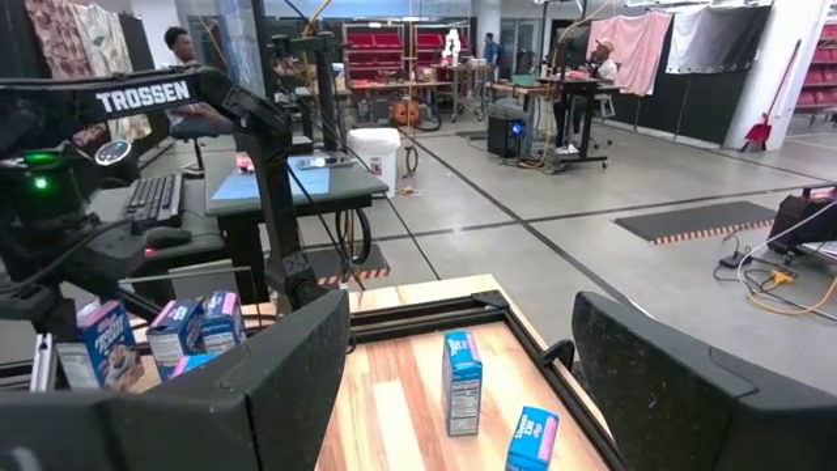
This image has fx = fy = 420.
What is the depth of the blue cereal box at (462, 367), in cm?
56.1
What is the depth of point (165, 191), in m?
1.199
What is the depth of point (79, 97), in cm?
42.3
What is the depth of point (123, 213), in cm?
106.0
